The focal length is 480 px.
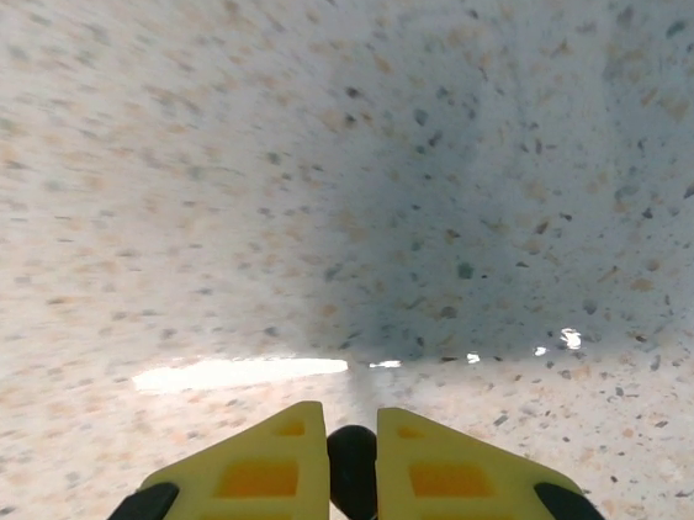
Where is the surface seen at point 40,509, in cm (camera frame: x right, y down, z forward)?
(-8.8, 7.1, 13.8)

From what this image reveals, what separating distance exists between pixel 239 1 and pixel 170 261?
0.06 meters

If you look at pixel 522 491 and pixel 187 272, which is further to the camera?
pixel 187 272

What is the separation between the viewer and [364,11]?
9.1 cm

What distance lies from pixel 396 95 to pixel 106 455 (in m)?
0.12

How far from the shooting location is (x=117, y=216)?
0.11m

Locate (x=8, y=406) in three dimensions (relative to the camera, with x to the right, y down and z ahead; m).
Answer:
(-0.091, 0.039, 0.128)

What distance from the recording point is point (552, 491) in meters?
0.06

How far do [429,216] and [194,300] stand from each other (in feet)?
0.19

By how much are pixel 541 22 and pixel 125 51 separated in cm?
8.3

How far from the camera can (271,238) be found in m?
0.11

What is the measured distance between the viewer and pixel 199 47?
9.6 cm

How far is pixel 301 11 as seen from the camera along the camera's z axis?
0.09 m

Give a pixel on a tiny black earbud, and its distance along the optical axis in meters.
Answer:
(353, 470), 0.089 meters

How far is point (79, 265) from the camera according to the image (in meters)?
0.11

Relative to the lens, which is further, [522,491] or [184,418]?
[184,418]

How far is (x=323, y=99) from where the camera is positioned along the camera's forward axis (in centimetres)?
9.7

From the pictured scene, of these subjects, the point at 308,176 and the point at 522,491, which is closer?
the point at 522,491
